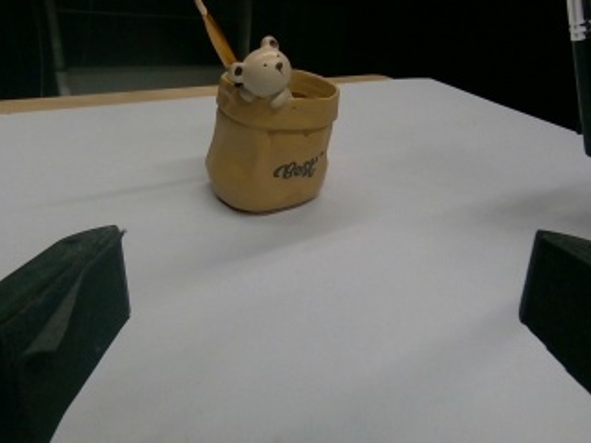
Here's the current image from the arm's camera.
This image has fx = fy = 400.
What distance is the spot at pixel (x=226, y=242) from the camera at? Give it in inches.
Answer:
9.3 in
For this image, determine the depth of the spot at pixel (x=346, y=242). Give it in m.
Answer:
0.253 m
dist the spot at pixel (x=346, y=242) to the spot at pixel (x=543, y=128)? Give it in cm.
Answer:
41.1 cm
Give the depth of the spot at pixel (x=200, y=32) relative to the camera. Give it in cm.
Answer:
167.1 cm
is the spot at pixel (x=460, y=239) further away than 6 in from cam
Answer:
Yes
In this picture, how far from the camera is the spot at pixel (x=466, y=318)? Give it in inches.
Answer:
8.3 in
